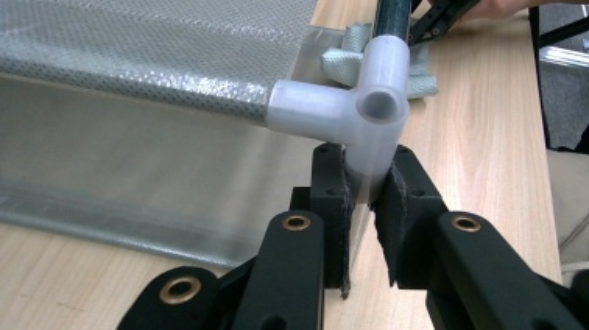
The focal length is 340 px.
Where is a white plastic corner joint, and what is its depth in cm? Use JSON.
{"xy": [354, 119], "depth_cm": 7.7}
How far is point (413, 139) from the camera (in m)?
0.307
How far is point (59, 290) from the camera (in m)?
0.227
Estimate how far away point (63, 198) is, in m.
0.262
